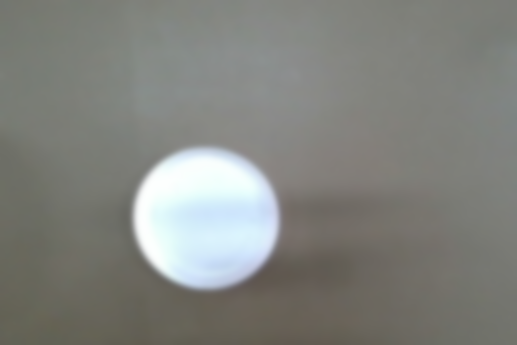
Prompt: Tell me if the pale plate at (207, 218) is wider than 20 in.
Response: No

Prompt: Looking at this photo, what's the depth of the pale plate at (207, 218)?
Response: Approximately 21.3 in

